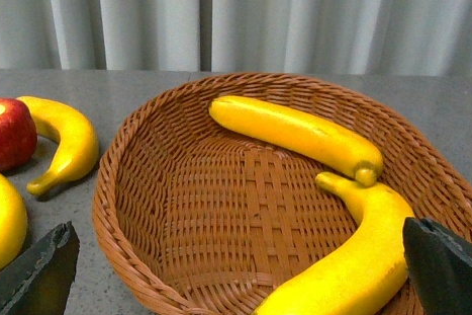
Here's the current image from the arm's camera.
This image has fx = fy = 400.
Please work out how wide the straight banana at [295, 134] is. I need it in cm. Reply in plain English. Close to 3.9 centimetres.
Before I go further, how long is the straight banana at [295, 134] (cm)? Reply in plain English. close to 17.1 centimetres
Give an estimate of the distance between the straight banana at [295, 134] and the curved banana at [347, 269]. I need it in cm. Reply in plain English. ~16.5 centimetres
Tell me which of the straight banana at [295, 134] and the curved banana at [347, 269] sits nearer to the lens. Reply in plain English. The curved banana is nearer the lens.
